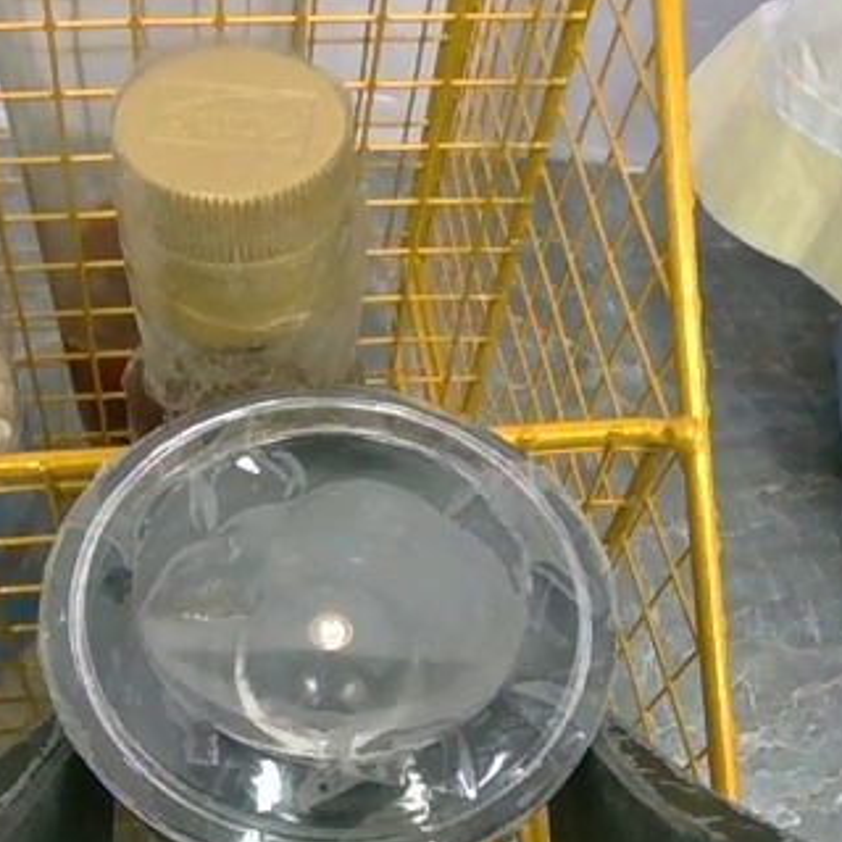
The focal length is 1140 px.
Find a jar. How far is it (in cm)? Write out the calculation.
Location: (230, 124)
Edges: (122, 237), (363, 213)
Apparent size = √((363 − 122)² + (237 − 213)²) = 242 px
Actual size ≈ 3.0 cm
Distance = focal length × actual size / apparent size = 1140 × 3.0 / 242 = 14.1 cm
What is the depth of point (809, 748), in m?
0.309
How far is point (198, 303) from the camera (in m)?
0.141
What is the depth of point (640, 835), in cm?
10.1
